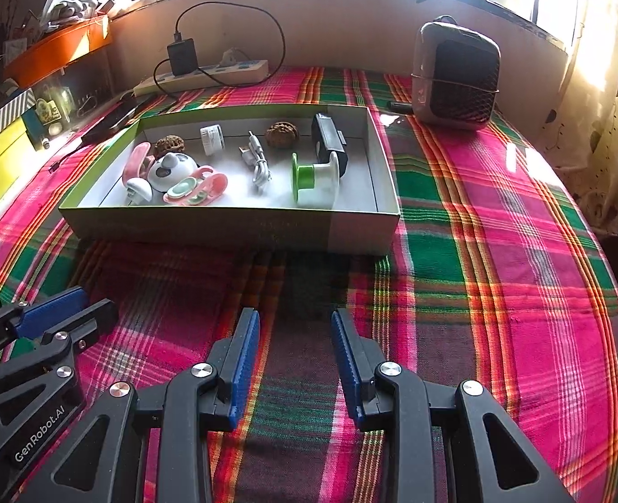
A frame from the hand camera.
> What is the depth value of point (73, 186) in cm? Use a full sentence.
The camera's distance to point (73, 186) comes out to 22.8 centimetres.
> Pick the nearer of point (353, 163) and point (391, 57). Use a full sentence.
When point (353, 163) and point (391, 57) are compared by distance to the camera, the closer is point (353, 163).
> Tell me: point (451, 47) or point (121, 36), which is nearer the camera? Use a full sentence.
Between point (451, 47) and point (121, 36), the one that comes first in depth is point (451, 47).
> Estimate the distance from the camera to point (508, 301). [cm] Use a full sentence.
From where the picture was taken, point (508, 301) is about 14.6 centimetres away.
> In the actual world, point (353, 163) is how far from point (508, 301) in cm? Use a full sentence.
The actual distance between point (353, 163) and point (508, 301) is close to 16.4 centimetres.
> What's the length of the vector from point (73, 186) to point (280, 181) in cm? Use a full sentence.
The 3D distance between point (73, 186) and point (280, 181) comes to 24.8 centimetres.
